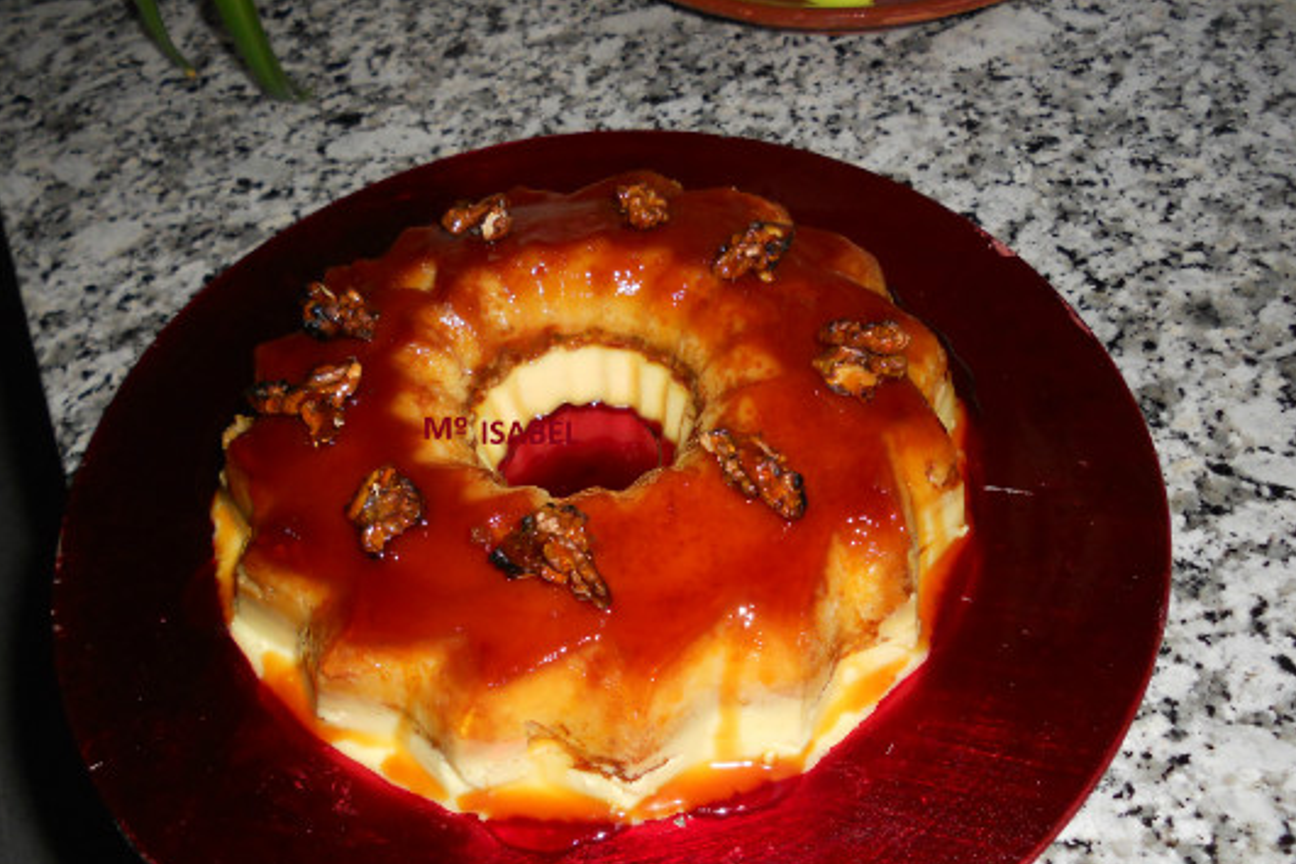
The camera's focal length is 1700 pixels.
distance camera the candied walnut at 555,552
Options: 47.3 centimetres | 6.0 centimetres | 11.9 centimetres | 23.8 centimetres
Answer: 47.3 centimetres
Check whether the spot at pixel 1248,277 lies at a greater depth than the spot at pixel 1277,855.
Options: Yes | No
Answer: Yes
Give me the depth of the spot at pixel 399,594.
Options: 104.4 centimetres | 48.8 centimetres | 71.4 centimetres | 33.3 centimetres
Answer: 48.8 centimetres
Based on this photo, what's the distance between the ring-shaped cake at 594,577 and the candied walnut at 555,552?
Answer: 1.3 centimetres
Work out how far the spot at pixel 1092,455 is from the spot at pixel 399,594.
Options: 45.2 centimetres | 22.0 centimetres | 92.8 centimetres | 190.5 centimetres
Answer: 22.0 centimetres
